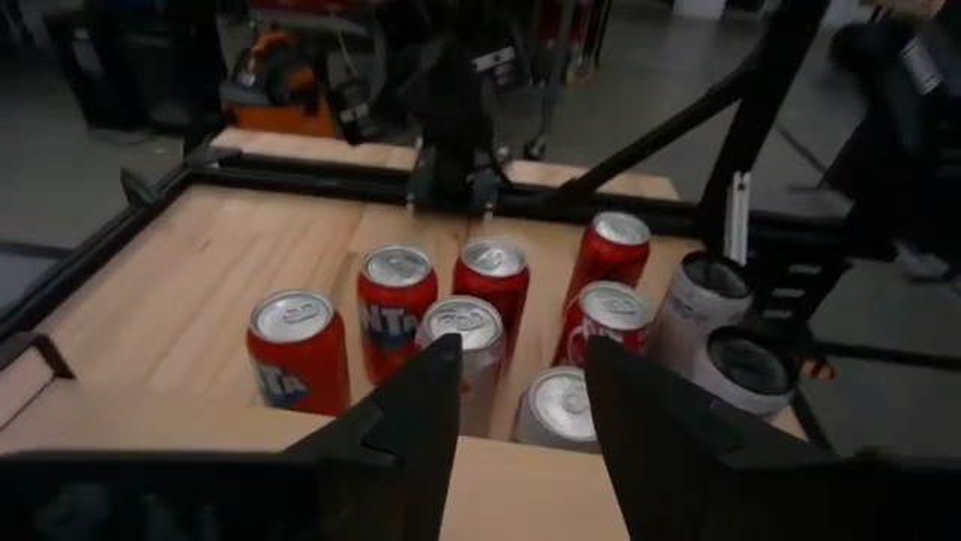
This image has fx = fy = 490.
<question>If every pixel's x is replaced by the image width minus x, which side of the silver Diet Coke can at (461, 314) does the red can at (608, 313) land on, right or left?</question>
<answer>left</answer>
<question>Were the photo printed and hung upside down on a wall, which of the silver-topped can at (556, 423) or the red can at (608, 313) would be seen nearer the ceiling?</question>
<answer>the silver-topped can</answer>
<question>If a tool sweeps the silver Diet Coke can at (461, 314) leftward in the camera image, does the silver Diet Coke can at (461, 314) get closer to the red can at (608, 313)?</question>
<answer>no</answer>
